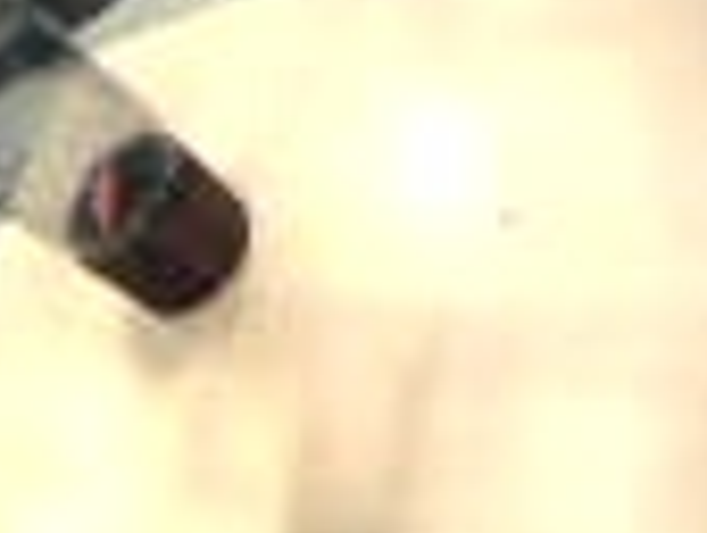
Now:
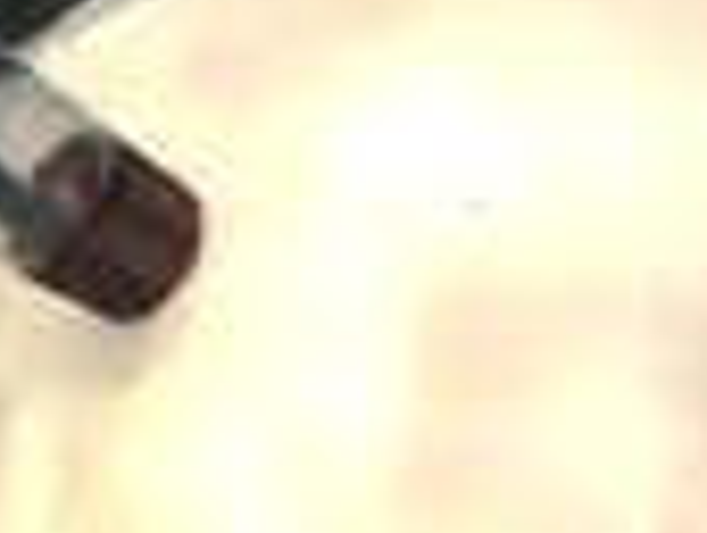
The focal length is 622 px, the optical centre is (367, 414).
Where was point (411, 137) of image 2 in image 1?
[446, 162]
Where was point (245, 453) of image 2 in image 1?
[282, 443]
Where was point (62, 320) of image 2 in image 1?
[109, 312]
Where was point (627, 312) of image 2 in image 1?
[638, 326]
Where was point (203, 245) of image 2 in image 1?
[248, 247]
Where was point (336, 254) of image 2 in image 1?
[374, 264]
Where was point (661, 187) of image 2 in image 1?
[670, 218]
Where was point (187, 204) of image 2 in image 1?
[235, 207]
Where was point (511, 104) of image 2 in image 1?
[538, 137]
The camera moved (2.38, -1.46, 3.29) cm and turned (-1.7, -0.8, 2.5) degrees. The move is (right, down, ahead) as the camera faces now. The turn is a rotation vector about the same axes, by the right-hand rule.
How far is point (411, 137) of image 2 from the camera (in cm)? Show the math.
Same point in image 1: (446, 162)
Lens distortion: too large to triangulate
Estimated depth ~ 36.5 cm
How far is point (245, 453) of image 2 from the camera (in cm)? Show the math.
Same point in image 1: (282, 443)
Lens distortion: small
Without the rotation = (282, 443) rotated by (1.7, 0.8, -2.5) degrees = (292, 428)
Shift in x = 292 - 245 = 47 px
Pixels from centre = 292 - 367 = -75 px
Depth = (focal length * move right - pixels from centre * move ahead) / shift = (622 * 2.38 - (-75) * 3.29) / 47 = (1480.36 - (-246.75)) / 47 = 1727.11 / 47 = 36.7 cm
